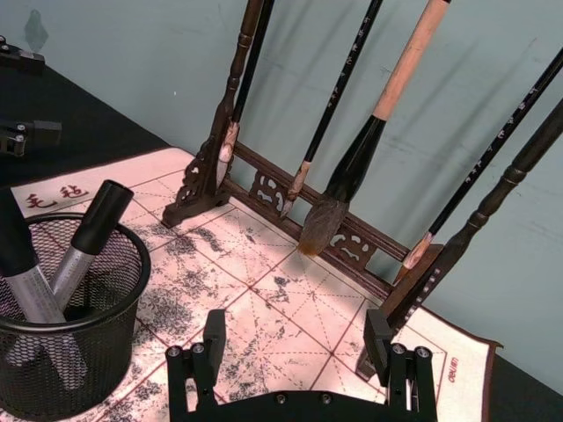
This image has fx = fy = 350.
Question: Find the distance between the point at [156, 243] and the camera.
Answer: Roughly 35.8 centimetres from the viewpoint.

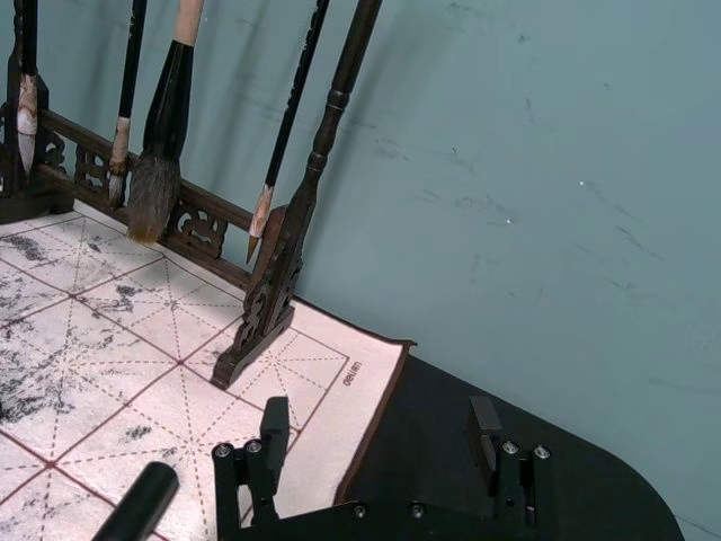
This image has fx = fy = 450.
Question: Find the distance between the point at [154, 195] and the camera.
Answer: Roughly 30.4 centimetres from the viewpoint.

